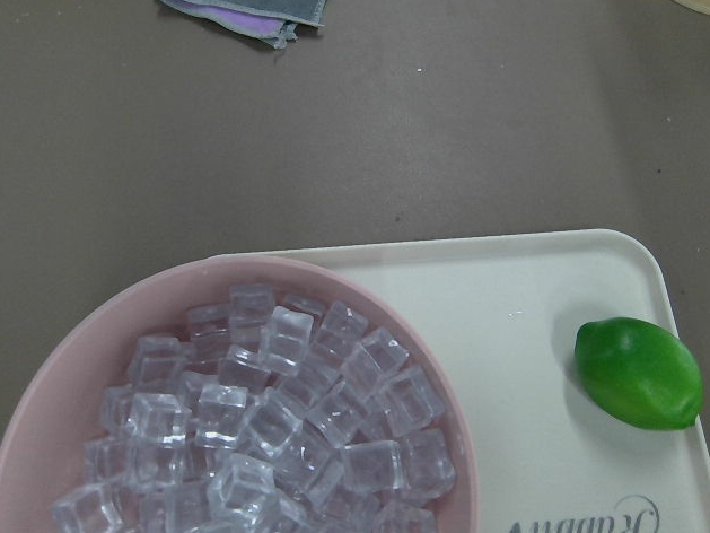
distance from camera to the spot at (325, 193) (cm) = 36
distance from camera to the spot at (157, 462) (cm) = 25
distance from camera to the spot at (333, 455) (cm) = 25
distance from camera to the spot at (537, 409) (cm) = 31
